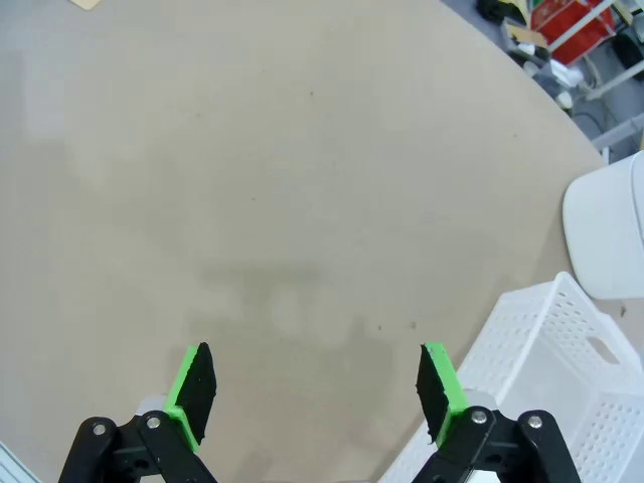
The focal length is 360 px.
[request] Please tell me whether point (407,89) or point (186,137) is farther from the camera.
[reply] point (407,89)
[request] Please tell me whether point (284,451) or point (365,59) is farther from the camera.
[reply] point (365,59)
[request] Please tell me whether point (577,426) or point (620,207) is farther from the camera.
[reply] point (577,426)
[request] Taking depth into account, what's the distance between point (407,89) and point (284,451)? No need to be exact.
[reply] approx. 12 inches
[request] distance camera point (427,148)
No need to be exact.
[reply] approx. 11 inches
